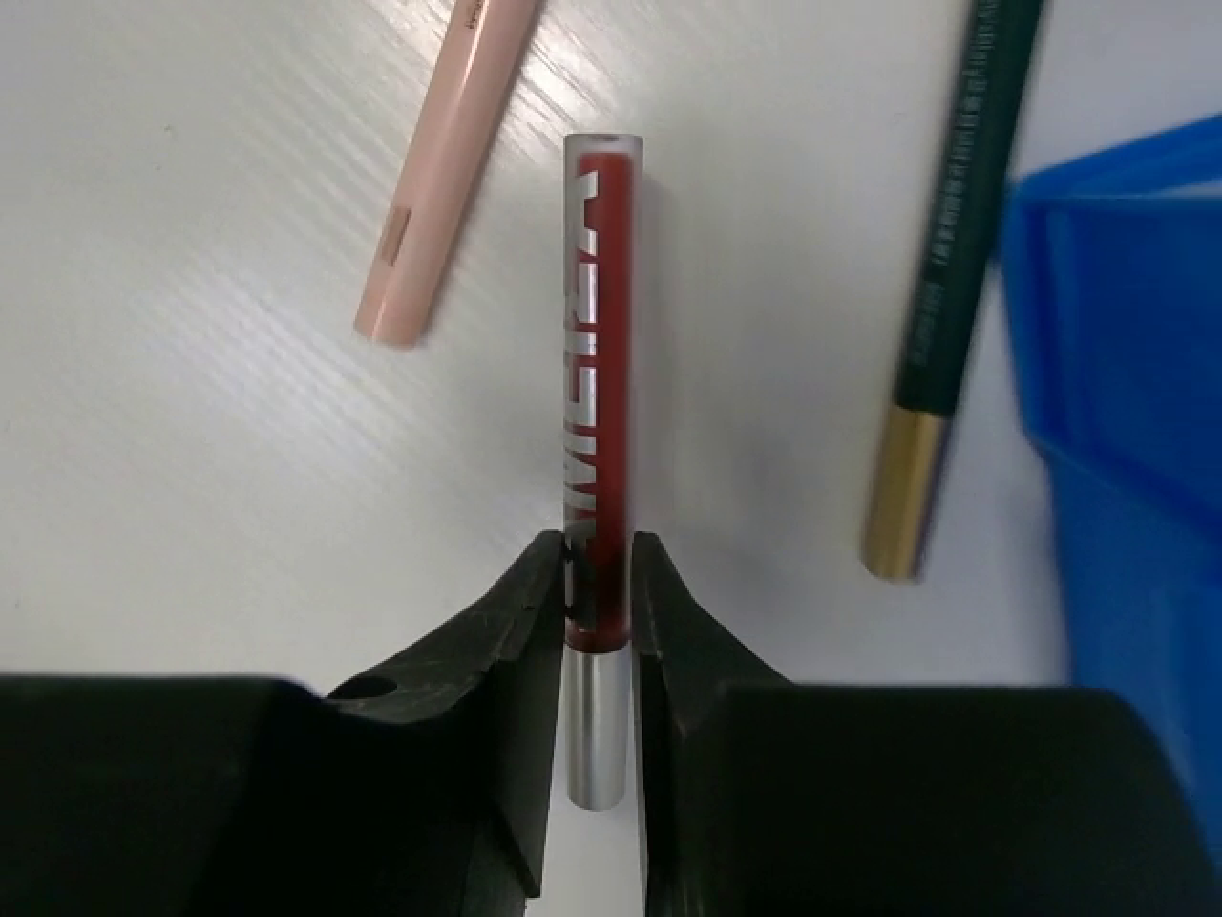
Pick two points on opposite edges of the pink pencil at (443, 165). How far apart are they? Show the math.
True size ≈ 1.4 cm
Edges: (408, 155), (482, 178)
Size in pixels = √((482 - 408)² + (178 - 155)²) = 77 px
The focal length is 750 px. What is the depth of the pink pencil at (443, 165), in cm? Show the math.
Distance = focal length · true size / size in pixels = 750 · 1.4 / 77 = 13.6 cm
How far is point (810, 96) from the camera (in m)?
0.144
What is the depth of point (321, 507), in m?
0.168
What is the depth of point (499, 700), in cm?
7.3
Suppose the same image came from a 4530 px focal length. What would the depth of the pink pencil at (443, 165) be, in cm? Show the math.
Distance = focal length · true size / size in pixels = 4530 · 1.4 / 77 = 82.4 cm
